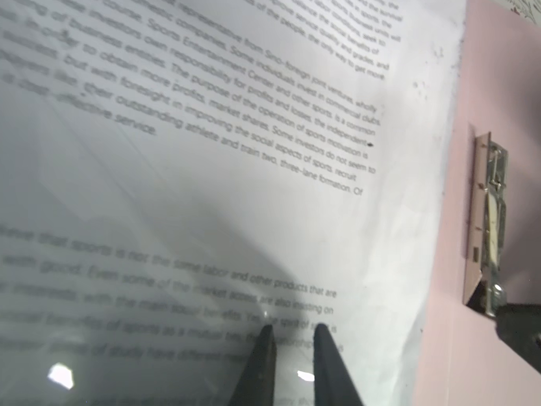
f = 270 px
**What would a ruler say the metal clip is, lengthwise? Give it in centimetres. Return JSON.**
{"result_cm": 9.6}

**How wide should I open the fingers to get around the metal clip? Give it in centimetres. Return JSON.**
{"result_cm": 2.0}

